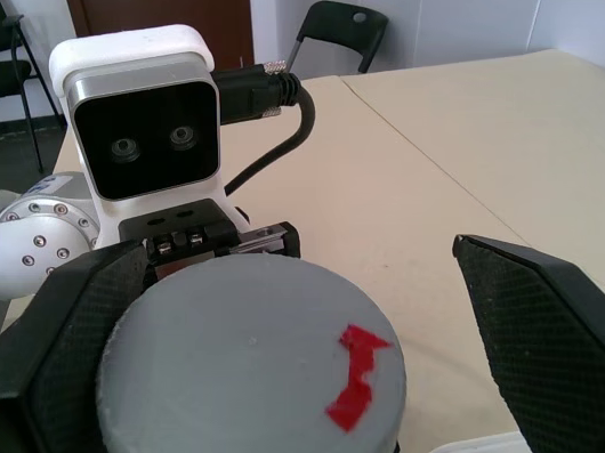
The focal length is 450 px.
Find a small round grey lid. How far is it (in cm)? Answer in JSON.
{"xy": [226, 362], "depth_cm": 6.9}
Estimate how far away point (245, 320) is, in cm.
7.6
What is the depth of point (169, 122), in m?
0.135
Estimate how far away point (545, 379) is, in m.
0.070
